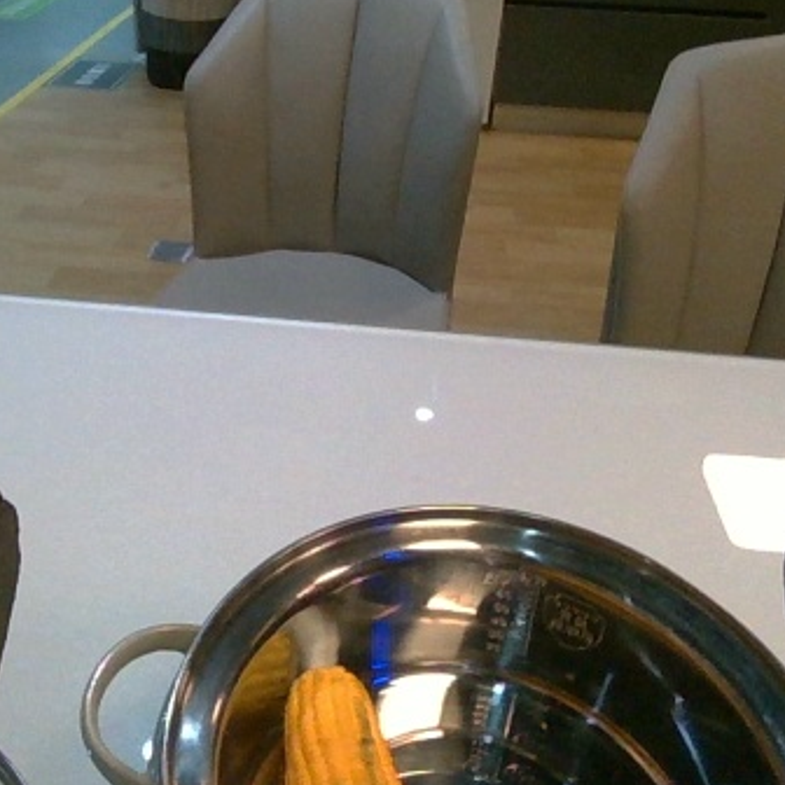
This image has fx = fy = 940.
gap fingertips the pot at <587, 725>: 36.2 centimeters
